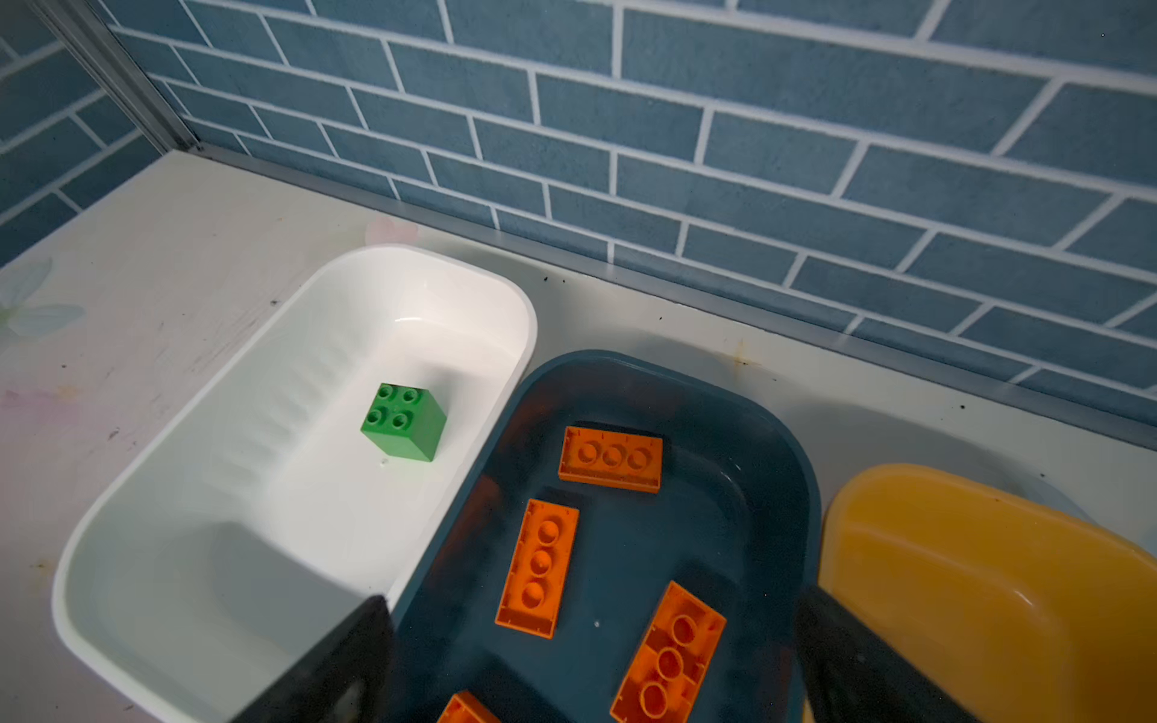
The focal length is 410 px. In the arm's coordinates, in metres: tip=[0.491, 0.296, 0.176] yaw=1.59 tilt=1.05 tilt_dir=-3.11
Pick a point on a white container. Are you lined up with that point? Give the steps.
White container: at (259, 520)
Spot straight below the gripper: (592, 640)
Offset right in the picture ≈ -0.212 m
Offset up in the picture ≈ 0.063 m
Picture right, in the arm's axes = (cos(yaw), sin(yaw)) = (cos(1.59), sin(1.59)) = (-0.019, 1.000)
Picture up, in the arm's axes = (-sin(yaw), cos(yaw)) = (-1.000, -0.019)
Move = offset right * picture right + offset up * picture up = -0.212 * (-0.019, 1.000) + 0.063 * (-1.000, -0.019) = (-0.059, -0.213) m
Target = tip + move = (0.491, 0.296) + (-0.059, -0.213) = (0.432, 0.083) m
Distance to move = sqrt((-0.059)^2 + (-0.213)^2) = 0.221 m
Lined up (within 0.02 m)? 0.221 >= 0.02, so no
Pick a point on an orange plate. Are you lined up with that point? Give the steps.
Orange plate: at (604, 458)
Spot straight below the gripper: (592, 640)
Offset right in the picture ≈ 0.011 m
Offset up in the picture ≈ 0.093 m
Picture right, in the arm's axes = (cos(yaw), sin(yaw)) = (cos(1.59), sin(1.59)) = (-0.019, 1.000)
Picture up, in the arm's axes = (-sin(yaw), cos(yaw)) = (-1.000, -0.019)
Move = offset right * picture right + offset up * picture up = 0.011 * (-0.019, 1.000) + 0.093 * (-1.000, -0.019) = (-0.093, 0.009) m
Target = tip + move = (0.491, 0.296) + (-0.093, 0.009) = (0.398, 0.305) m
Distance to move = sqrt((-0.093)^2 + 0.009^2) = 0.093 m
Lined up (within 0.02 m)? 0.093 >= 0.02, so no
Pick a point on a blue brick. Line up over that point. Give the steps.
Blue brick: at (906, 96)
Spot straight below the gripper: (592, 640)
Offset right in the picture ≈ 0.171 m
Offset up in the picture ≈ 0.222 m
Picture right, in the arm's axes = (cos(yaw), sin(yaw)) = (cos(1.59), sin(1.59)) = (-0.019, 1.000)
Picture up, in the arm's axes = (-sin(yaw), cos(yaw)) = (-1.000, -0.019)
Move = offset right * picture right + offset up * picture up = 0.171 * (-0.019, 1.000) + 0.222 * (-1.000, -0.019) = (-0.225, 0.167) m
Target = tip + move = (0.491, 0.296) + (-0.225, 0.167) = (0.266, 0.463) m
Distance to move = sqrt((-0.225)^2 + 0.167^2) = 0.280 m
Lined up to begin with (within 0.02 m)? 0.280 >= 0.02, so no
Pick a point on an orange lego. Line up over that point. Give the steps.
Orange lego: at (672, 658)
Spot straight below the gripper: (592, 640)
Offset right in the picture ≈ 0.041 m
Offset up in the picture ≈ -0.009 m
Picture right, in the arm's axes = (cos(yaw), sin(yaw)) = (cos(1.59), sin(1.59)) = (-0.019, 1.000)
Picture up, in the arm's axes = (-sin(yaw), cos(yaw)) = (-1.000, -0.019)
Move = offset right * picture right + offset up * picture up = 0.041 * (-0.019, 1.000) + (-0.009) * (-1.000, -0.019) = (0.008, 0.041) m
Target = tip + move = (0.491, 0.296) + (0.008, 0.041) = (0.499, 0.337) m
Distance to move = sqrt(0.008^2 + 0.041^2) = 0.042 m
Lined up to begin with (within 0.02 m)? 0.042 >= 0.02, so no
